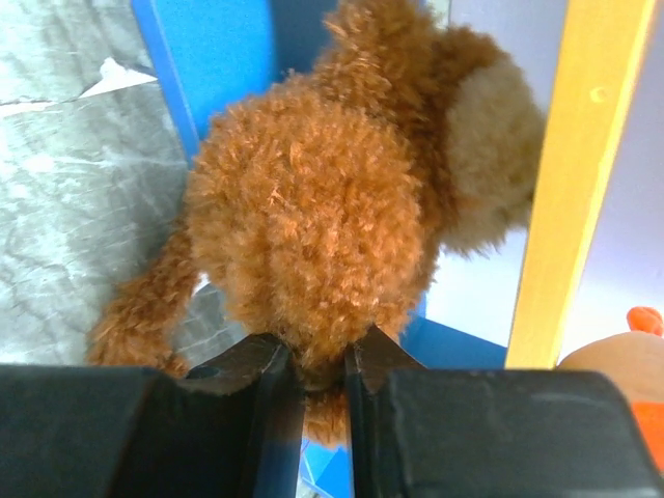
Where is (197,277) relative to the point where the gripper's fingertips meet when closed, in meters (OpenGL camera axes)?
(-0.054, 0.006, -0.021)

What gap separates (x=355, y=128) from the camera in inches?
4.43

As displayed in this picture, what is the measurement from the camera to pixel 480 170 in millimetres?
119

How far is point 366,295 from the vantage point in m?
0.106

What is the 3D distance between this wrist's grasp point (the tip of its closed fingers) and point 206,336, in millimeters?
80

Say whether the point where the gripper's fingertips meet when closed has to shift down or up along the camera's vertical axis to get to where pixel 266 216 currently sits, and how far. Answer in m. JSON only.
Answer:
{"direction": "up", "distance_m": 0.026}

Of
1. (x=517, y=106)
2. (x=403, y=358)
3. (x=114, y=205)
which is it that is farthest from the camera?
(x=114, y=205)

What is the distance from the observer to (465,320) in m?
0.421

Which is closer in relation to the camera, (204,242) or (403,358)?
(403,358)

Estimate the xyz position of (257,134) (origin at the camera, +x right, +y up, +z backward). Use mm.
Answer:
(-23, 31, -113)

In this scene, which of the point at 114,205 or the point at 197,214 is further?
the point at 114,205

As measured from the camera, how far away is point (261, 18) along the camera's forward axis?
6.37 inches

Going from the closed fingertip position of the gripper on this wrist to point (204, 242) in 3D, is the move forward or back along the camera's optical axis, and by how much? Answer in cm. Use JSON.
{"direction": "back", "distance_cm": 3.0}

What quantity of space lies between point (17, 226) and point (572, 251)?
153mm

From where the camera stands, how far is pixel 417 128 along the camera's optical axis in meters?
0.123

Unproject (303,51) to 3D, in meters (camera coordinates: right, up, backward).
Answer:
(-0.017, 0.089, -0.185)

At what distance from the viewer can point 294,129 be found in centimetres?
11.1

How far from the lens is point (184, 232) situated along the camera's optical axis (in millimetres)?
165

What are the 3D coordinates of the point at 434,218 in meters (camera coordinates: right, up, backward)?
(0.029, 0.009, -0.126)

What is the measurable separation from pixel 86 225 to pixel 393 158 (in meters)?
0.106

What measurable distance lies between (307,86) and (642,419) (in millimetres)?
201

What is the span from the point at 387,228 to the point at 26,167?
0.108 m

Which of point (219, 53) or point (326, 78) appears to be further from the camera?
point (219, 53)

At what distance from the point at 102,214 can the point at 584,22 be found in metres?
0.147

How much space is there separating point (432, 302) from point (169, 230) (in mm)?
329

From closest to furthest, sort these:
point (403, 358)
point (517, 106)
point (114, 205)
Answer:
1. point (403, 358)
2. point (517, 106)
3. point (114, 205)

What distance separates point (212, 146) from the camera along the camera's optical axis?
0.114m
